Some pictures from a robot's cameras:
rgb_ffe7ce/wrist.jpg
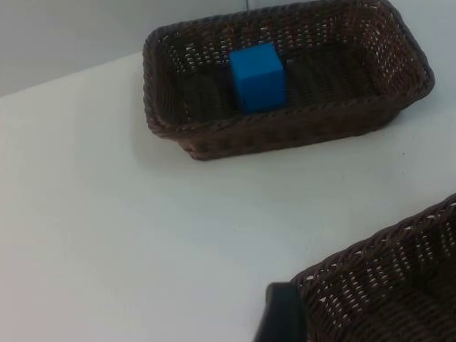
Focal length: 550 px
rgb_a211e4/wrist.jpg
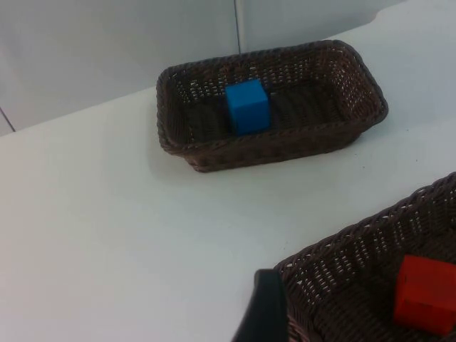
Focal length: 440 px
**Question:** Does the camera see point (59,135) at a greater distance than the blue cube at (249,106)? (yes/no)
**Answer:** Yes.

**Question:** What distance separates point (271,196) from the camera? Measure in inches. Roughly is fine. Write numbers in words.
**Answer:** Twenty-two inches.

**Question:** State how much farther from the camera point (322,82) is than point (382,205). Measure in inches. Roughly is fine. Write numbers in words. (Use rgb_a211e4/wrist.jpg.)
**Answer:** Six inches.

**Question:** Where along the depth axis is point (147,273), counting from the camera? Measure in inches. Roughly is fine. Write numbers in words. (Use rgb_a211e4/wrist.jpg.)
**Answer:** Twenty inches.

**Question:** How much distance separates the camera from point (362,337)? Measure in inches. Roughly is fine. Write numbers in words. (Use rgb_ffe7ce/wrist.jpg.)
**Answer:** Seventeen inches.

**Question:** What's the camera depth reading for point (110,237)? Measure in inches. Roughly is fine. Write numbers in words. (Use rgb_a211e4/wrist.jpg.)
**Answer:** Twenty-one inches.

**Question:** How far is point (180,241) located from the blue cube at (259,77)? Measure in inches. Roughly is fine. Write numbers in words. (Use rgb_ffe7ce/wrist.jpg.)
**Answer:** Eight inches.

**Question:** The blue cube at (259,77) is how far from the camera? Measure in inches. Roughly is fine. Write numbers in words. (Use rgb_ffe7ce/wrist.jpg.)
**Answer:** Twenty-three inches.

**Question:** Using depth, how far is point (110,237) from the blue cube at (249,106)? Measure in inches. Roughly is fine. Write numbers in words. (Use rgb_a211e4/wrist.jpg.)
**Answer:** Ten inches.

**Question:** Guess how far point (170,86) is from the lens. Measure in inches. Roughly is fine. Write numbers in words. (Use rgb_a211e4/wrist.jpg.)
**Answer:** Twenty-five inches.

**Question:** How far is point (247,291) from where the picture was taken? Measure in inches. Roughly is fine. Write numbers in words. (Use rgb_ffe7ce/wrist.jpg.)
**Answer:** Nineteen inches.

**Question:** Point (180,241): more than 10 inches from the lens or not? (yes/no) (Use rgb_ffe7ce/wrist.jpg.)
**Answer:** Yes.

